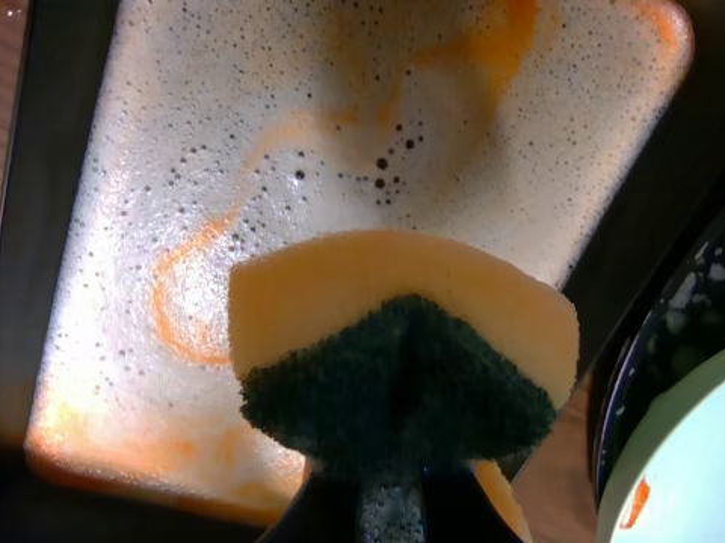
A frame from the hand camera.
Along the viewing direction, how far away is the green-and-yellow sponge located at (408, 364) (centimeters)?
about 6.6 centimeters
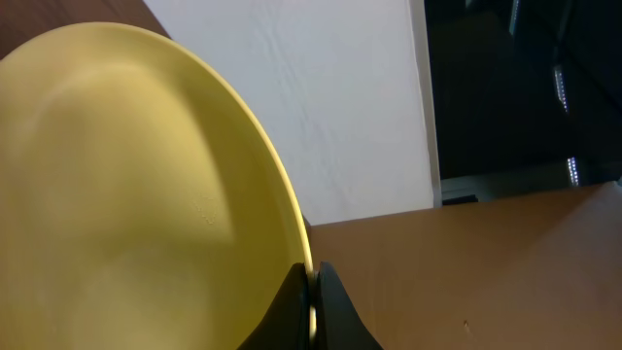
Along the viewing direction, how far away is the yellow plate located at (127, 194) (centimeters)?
about 13.1 centimeters
